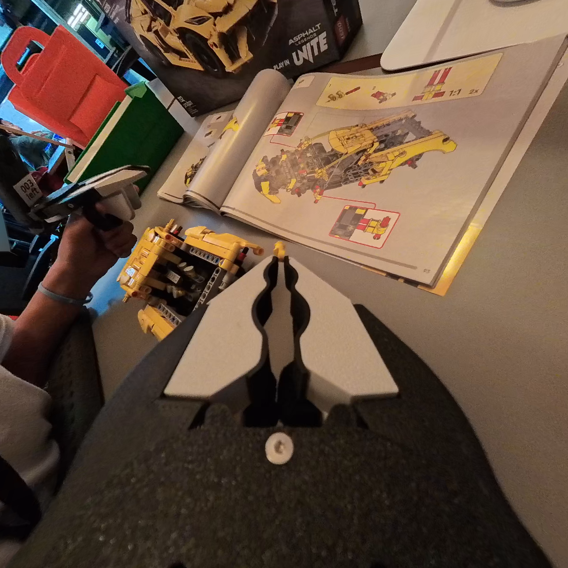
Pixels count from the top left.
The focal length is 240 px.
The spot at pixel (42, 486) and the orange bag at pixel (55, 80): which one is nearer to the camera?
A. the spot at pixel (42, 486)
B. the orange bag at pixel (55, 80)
A
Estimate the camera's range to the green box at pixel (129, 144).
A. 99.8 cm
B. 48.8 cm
B
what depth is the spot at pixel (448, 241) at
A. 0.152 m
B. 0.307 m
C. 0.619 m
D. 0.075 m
A
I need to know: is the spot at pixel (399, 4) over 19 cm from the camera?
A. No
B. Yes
B
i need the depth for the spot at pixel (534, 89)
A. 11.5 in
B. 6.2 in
B
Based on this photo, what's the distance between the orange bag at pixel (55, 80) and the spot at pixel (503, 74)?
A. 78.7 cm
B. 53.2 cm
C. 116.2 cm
C
